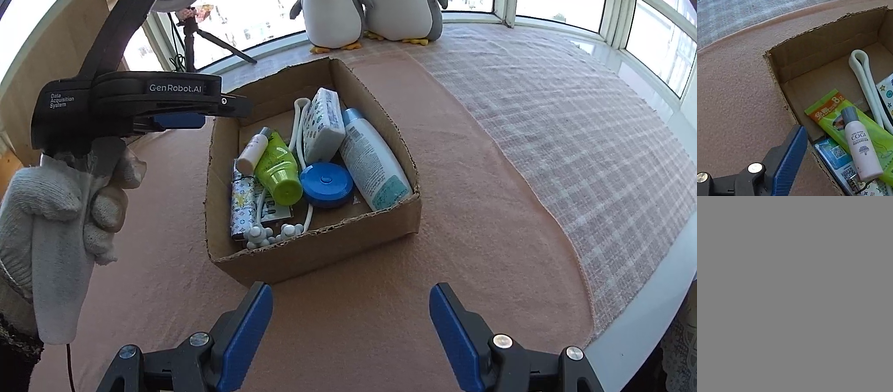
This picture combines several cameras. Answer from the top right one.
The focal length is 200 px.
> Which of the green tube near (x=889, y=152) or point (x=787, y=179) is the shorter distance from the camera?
point (x=787, y=179)
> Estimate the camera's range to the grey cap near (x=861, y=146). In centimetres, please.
about 17.6 centimetres
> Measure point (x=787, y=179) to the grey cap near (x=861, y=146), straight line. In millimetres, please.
about 113 millimetres
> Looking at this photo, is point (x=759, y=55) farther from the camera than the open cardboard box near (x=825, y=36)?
yes
